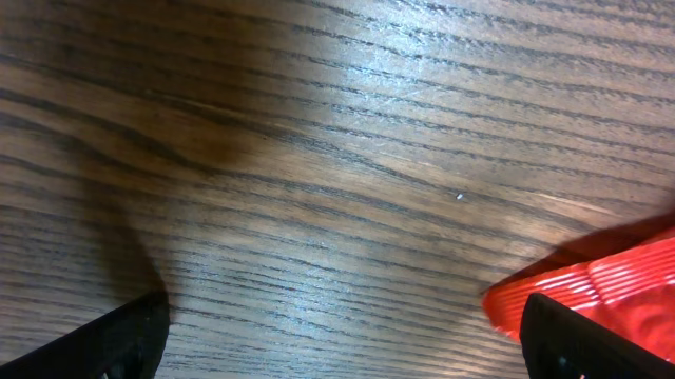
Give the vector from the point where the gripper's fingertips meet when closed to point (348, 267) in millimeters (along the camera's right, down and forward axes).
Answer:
(4, -10, 8)

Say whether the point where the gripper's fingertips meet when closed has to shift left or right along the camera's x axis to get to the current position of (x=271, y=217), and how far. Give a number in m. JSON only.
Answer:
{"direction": "left", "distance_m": 0.017}

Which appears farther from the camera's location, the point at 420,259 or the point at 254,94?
the point at 420,259

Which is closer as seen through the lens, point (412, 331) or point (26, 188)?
point (26, 188)

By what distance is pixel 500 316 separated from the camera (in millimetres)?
116

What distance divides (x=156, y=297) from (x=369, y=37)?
86 millimetres

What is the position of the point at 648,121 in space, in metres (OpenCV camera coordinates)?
(0.093, -0.021, 0.102)

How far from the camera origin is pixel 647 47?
93 mm

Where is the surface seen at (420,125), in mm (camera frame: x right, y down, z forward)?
(22, -17, 91)

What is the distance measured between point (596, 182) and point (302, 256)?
0.094 metres

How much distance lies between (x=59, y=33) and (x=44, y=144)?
26mm

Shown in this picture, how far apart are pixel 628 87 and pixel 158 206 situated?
5.26 inches

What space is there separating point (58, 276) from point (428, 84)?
0.110 meters

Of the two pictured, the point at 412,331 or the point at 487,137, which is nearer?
the point at 487,137

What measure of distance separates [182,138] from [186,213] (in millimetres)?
20

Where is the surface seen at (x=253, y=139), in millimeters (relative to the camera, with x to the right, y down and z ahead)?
(-21, -13, 86)

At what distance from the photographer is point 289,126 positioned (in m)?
0.086

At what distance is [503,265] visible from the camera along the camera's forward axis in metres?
0.112

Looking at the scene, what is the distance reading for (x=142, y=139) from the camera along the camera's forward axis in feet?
0.268

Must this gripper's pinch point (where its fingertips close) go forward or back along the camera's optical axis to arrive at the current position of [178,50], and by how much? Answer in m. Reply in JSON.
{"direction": "back", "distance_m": 0.019}

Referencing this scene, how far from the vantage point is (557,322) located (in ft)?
0.252

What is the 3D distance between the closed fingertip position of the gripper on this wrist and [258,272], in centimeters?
2.5

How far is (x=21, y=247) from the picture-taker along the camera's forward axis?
0.086 m

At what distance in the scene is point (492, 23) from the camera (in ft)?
0.279

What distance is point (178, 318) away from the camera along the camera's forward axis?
10.0cm
